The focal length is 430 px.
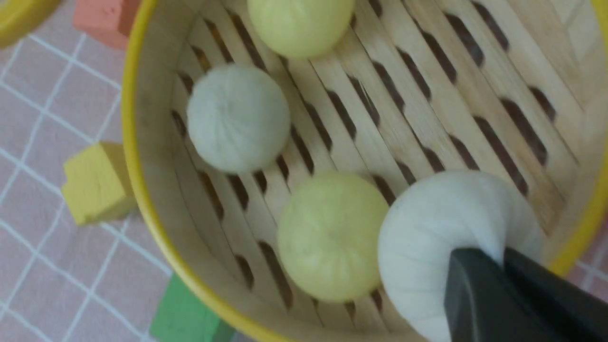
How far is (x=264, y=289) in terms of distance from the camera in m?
0.222

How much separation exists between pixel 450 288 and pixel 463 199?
24 millimetres

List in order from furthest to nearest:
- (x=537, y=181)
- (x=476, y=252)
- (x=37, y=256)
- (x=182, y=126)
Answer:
(x=37, y=256)
(x=182, y=126)
(x=537, y=181)
(x=476, y=252)

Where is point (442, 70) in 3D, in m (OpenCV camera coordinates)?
(0.065, -0.054, 0.216)

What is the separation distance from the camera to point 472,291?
88mm

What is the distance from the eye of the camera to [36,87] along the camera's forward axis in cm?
34.8

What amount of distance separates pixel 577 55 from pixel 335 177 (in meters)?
0.122

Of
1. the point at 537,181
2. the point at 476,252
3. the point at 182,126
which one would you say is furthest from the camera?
the point at 182,126

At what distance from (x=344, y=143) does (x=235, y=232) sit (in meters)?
0.077

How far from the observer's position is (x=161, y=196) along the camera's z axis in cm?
22.4

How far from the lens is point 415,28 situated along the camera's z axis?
8.69 inches

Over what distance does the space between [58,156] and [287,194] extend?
0.687 ft

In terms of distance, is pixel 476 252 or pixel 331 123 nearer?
pixel 476 252

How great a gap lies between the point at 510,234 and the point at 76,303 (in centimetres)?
30.8

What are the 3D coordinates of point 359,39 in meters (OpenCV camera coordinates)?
(0.025, -0.074, 0.229)

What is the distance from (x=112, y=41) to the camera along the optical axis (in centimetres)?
28.9

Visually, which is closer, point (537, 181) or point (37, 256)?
point (537, 181)

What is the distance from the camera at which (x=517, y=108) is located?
20.3cm

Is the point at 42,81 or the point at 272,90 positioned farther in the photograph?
the point at 42,81

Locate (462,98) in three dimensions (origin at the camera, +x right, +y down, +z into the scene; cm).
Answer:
(7.3, -3.9, 21.1)

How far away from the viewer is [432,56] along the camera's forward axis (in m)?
0.218

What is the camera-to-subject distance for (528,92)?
0.199 m

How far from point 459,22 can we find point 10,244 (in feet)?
1.187
